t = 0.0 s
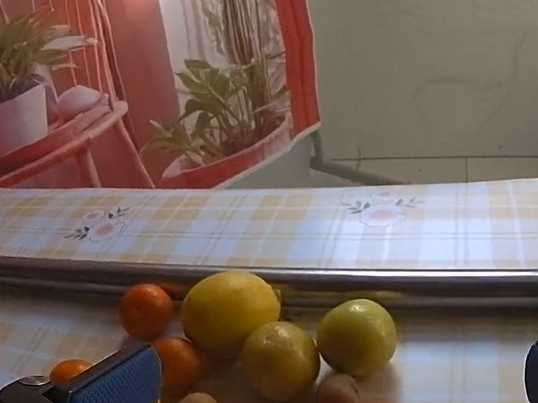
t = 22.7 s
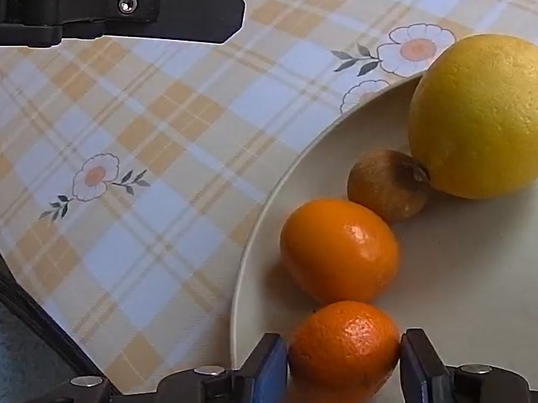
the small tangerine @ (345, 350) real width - 3 cm
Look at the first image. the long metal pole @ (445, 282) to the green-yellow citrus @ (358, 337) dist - 8 cm
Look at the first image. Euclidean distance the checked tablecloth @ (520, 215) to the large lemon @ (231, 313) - 26 cm
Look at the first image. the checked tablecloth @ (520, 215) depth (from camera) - 46 cm
